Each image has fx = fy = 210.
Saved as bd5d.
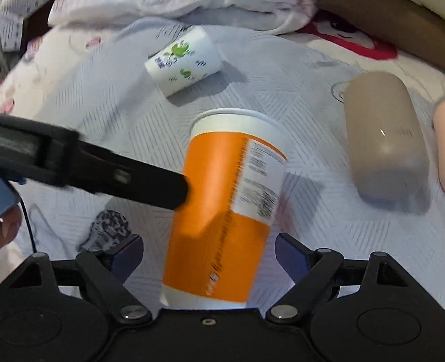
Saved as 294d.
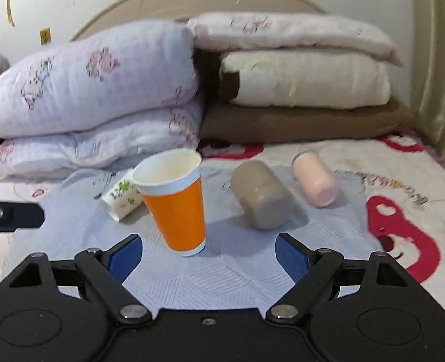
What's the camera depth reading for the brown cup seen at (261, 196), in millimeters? 286mm.
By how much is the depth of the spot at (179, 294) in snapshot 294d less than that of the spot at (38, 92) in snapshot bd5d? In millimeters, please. 101mm.
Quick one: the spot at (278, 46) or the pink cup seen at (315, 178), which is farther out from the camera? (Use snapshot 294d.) The spot at (278, 46).
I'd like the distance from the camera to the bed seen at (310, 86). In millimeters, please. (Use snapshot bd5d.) 238mm.
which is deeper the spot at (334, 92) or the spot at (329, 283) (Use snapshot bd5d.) The spot at (334, 92).
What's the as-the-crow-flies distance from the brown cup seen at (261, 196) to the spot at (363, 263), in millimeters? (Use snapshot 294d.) 204mm.
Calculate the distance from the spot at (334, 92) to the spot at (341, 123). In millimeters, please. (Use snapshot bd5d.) 52mm.
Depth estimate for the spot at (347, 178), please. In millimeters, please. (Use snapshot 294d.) 376mm.
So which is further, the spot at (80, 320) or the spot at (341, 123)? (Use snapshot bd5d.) The spot at (341, 123).
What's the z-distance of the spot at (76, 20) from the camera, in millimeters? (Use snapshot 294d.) 549mm.
